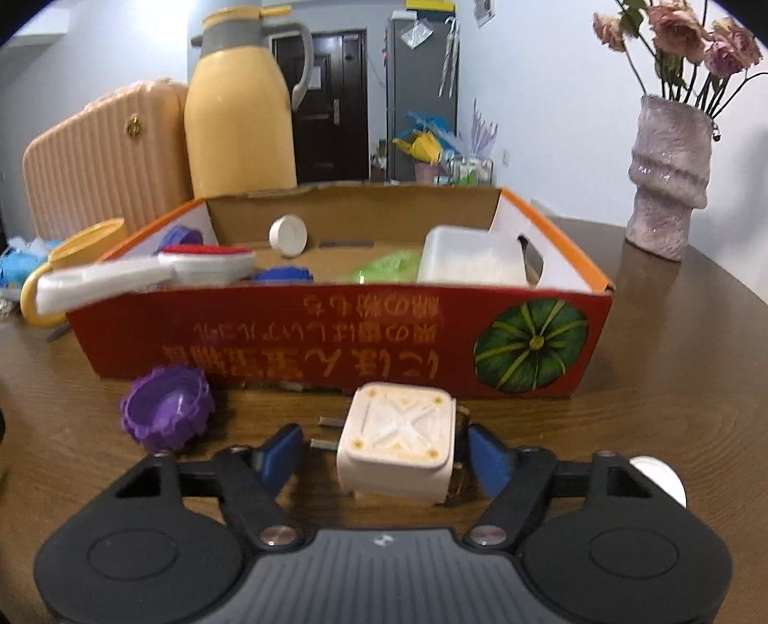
the cream square plug width estimate: 4 centimetres
est. distance the white container seen at (471, 261) to the cream square plug seen at (398, 441): 12 centimetres
the white container depth from viewpoint: 20 centimetres
lens-to-cream square plug distance: 13 centimetres
